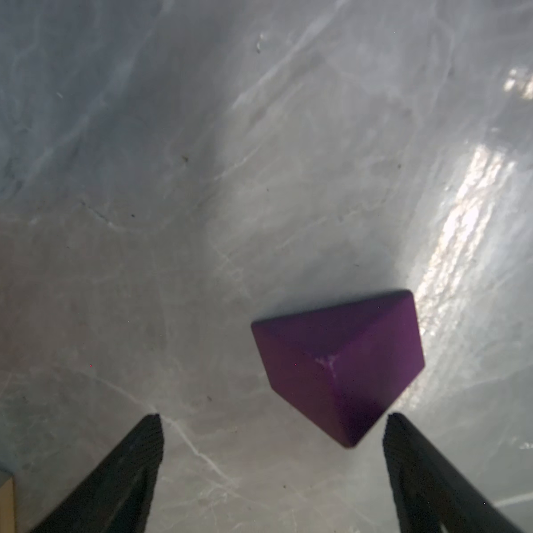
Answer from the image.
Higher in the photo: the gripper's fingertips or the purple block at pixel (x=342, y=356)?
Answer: the purple block at pixel (x=342, y=356)
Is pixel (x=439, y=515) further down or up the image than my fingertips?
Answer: down
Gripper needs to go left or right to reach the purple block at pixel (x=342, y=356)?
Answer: right
